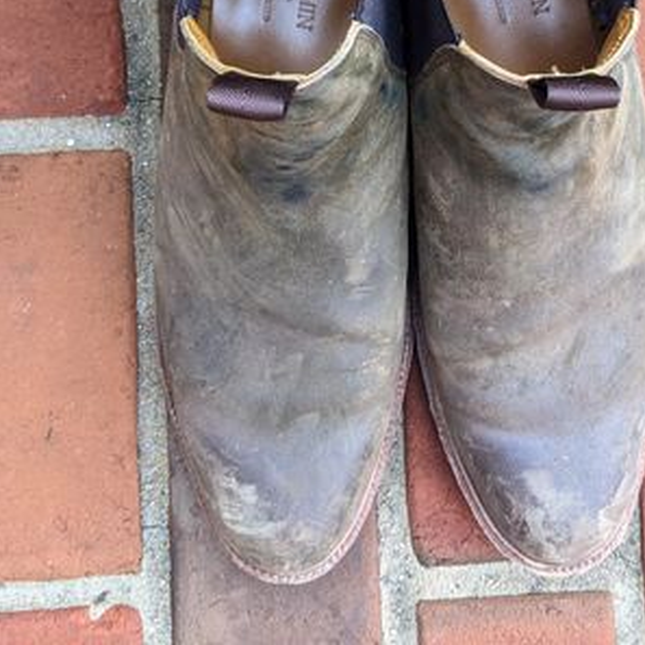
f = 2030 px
**Question:** How far does the camera sit from the brown leather pull loop at column 576, row 92? A rough figure will do.
**Answer:** Close to 77 cm.

